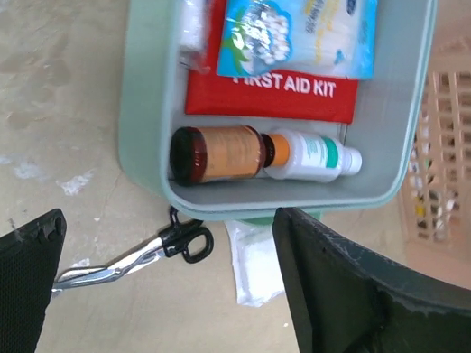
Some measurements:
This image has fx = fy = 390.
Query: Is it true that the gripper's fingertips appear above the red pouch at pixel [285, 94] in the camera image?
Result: no
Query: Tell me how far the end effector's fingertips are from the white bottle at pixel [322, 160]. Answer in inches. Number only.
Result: 9.1
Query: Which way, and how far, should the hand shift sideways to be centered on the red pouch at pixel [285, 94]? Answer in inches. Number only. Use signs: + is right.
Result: 3.5
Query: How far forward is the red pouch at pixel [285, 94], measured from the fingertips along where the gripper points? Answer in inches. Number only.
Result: 7.5
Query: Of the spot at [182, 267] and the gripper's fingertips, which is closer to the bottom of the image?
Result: the spot at [182, 267]
